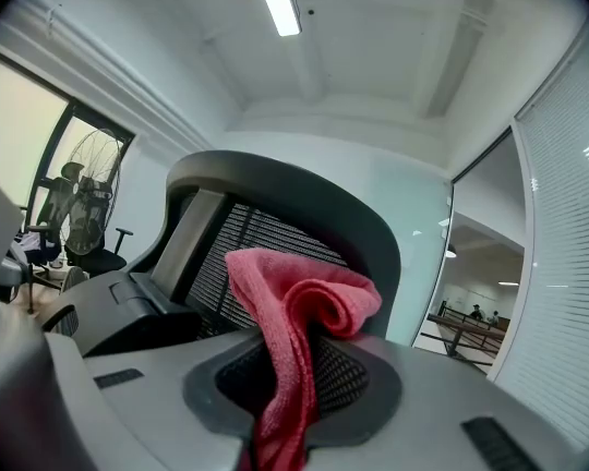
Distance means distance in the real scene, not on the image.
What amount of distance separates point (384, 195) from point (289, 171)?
5.424 feet

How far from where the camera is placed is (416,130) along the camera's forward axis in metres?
1.58

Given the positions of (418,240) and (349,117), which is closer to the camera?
(418,240)

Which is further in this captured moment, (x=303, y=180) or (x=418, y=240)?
(x=418, y=240)

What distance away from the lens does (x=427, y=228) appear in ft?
4.22

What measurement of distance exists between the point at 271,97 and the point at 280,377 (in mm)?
3274

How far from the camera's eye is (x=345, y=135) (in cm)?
178.0

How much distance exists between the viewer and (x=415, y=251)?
128.1cm

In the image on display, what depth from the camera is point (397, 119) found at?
5.492 ft

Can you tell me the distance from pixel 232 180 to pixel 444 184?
80.12 inches

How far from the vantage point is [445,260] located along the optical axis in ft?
3.88

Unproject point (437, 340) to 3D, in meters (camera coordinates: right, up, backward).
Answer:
(1.377, -0.993, -1.084)

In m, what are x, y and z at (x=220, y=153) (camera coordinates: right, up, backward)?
(-0.055, 0.063, -0.113)

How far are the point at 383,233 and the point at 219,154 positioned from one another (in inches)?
5.09

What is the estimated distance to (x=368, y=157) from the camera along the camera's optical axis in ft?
5.20

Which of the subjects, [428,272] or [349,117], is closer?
[428,272]

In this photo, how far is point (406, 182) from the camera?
1418 mm
